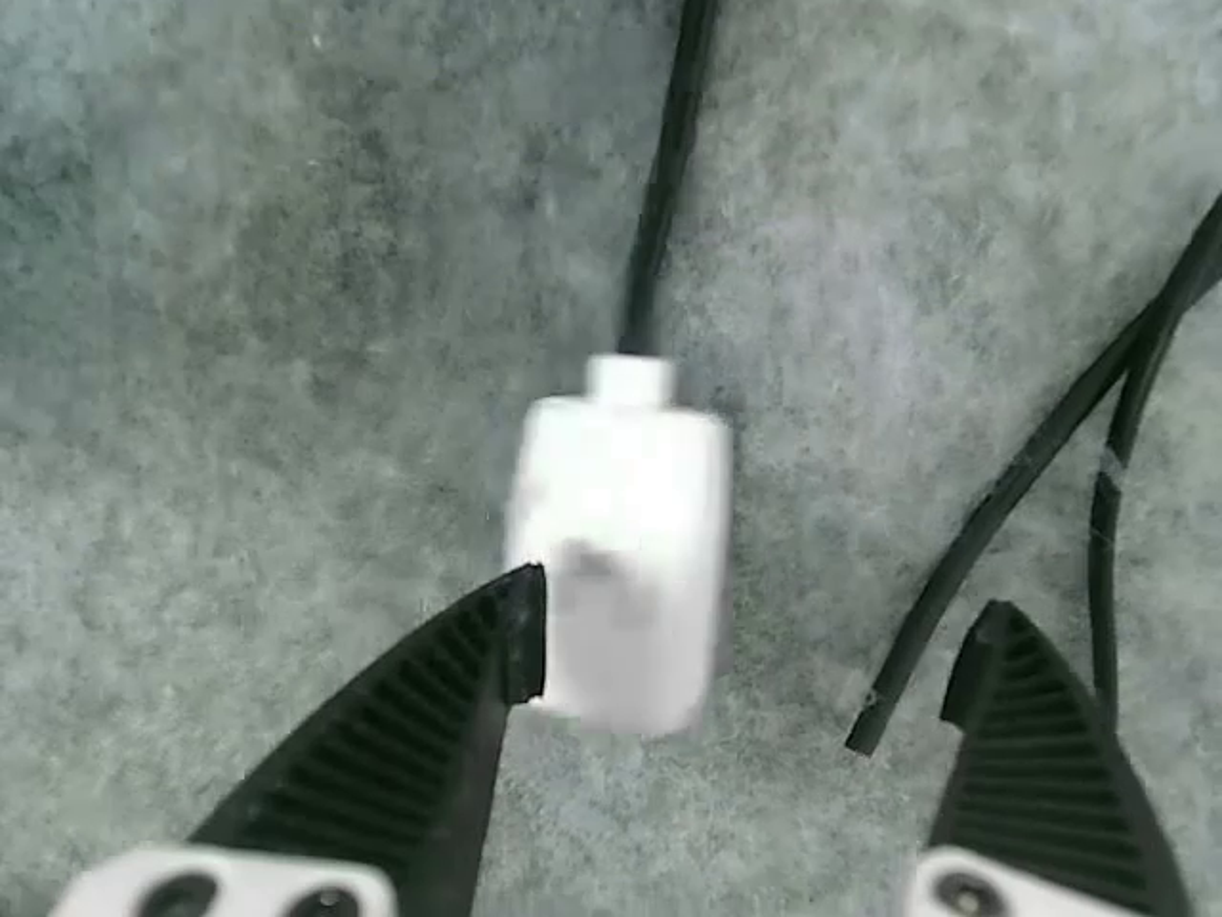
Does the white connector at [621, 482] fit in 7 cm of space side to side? yes
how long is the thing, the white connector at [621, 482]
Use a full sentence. At full length, the white connector at [621, 482] measures close to 6.5 cm.
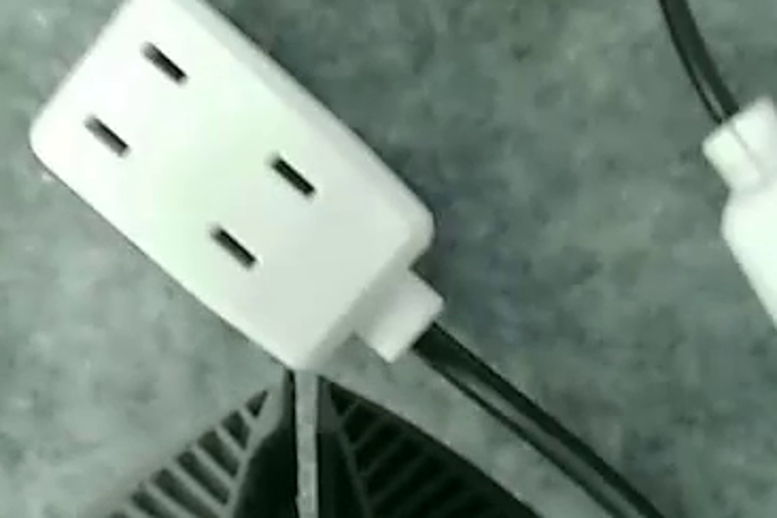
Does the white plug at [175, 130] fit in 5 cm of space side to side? yes
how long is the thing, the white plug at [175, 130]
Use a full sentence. At full length, the white plug at [175, 130] measures close to 5.1 cm.
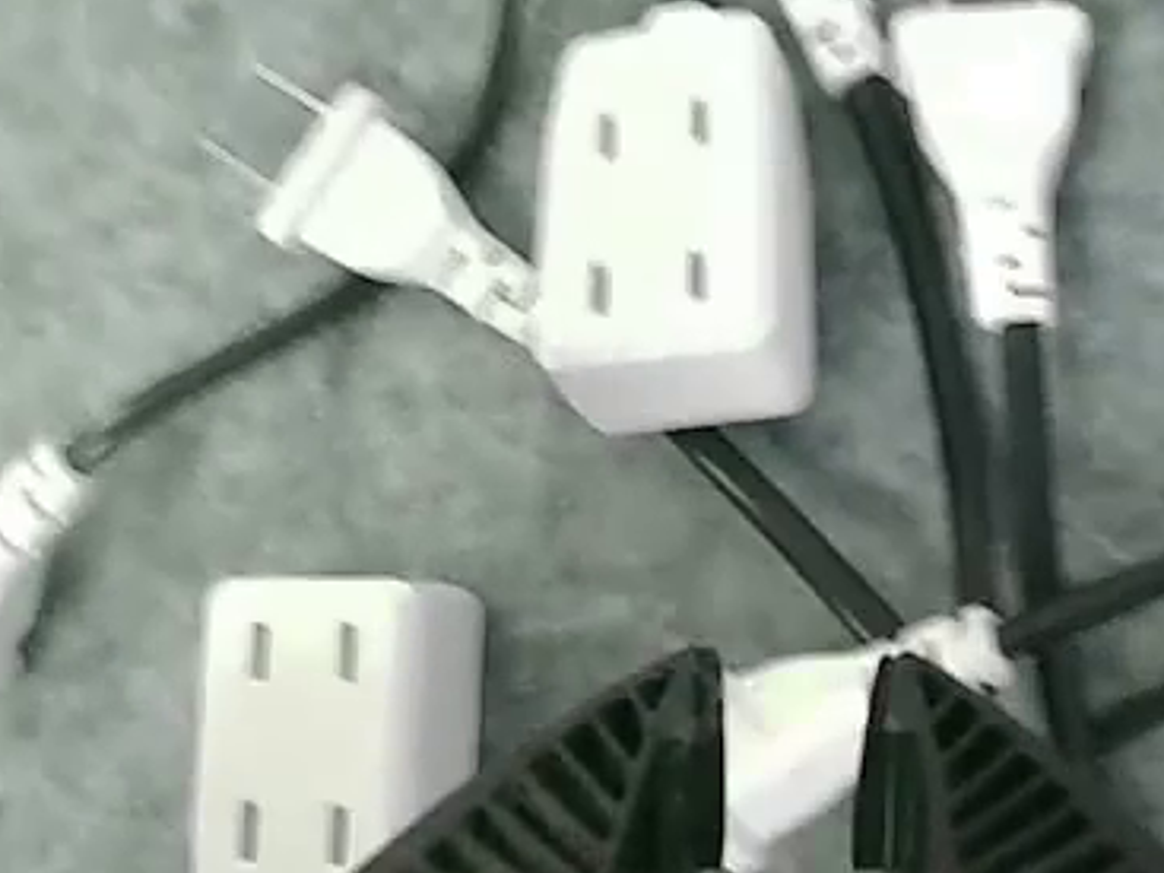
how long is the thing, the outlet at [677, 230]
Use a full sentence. At full length, the outlet at [677, 230] measures close to 5.2 cm.
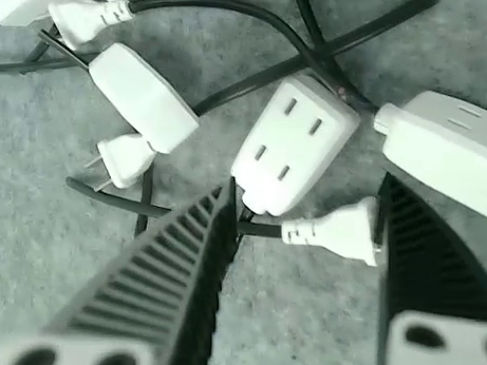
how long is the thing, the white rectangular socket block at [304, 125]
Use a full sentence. At full length, the white rectangular socket block at [304, 125] measures close to 5.4 cm.
